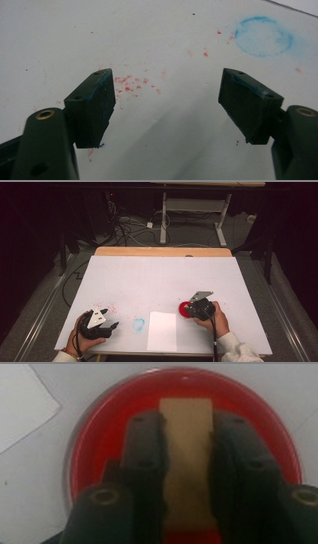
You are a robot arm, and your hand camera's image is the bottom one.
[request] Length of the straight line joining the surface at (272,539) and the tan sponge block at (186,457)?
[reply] Approx. 35 mm.
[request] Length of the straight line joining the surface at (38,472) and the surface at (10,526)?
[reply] Approx. 20 mm.
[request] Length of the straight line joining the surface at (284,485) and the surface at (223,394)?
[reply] Approx. 59 mm.
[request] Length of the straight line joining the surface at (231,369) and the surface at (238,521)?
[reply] Approx. 84 mm.
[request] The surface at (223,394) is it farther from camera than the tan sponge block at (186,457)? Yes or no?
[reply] Yes.
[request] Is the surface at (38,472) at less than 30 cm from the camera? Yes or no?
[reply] Yes.
